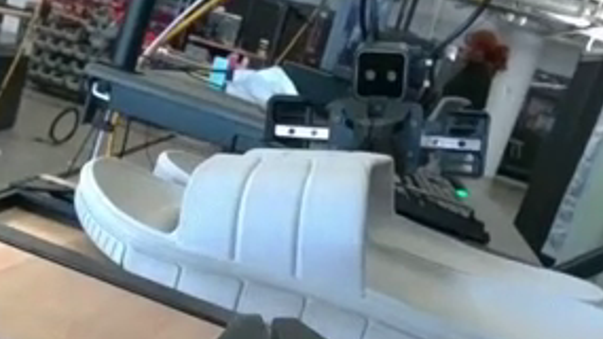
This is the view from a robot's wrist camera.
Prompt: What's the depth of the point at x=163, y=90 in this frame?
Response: 113.5 cm

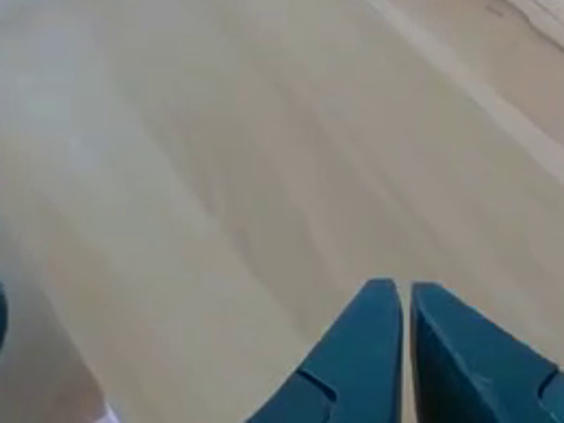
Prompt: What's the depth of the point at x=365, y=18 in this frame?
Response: 32.3 cm

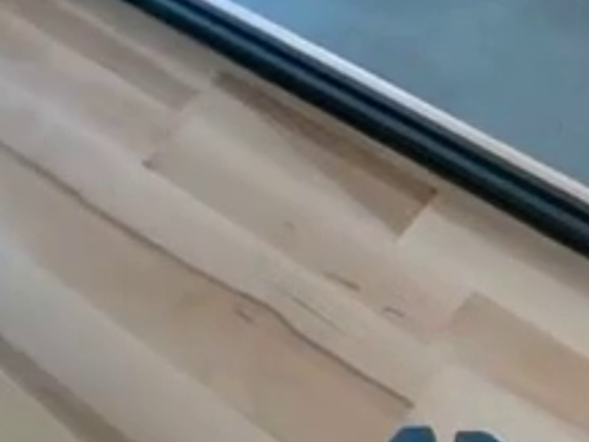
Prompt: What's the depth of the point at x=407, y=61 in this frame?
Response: 189.8 cm

